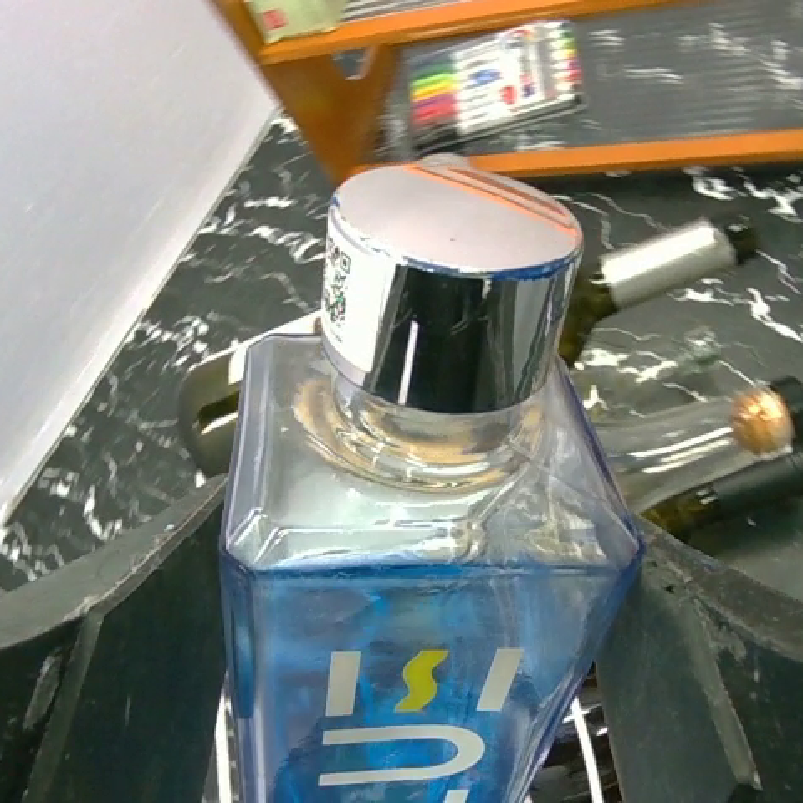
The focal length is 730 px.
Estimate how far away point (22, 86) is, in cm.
56.2
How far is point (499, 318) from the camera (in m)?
0.09
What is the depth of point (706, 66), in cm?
56.1
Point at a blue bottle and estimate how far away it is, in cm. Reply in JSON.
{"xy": [434, 547], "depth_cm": 9.5}
